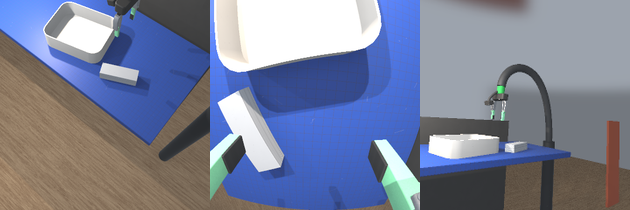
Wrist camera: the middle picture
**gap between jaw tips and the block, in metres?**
I estimate 0.162 meters.

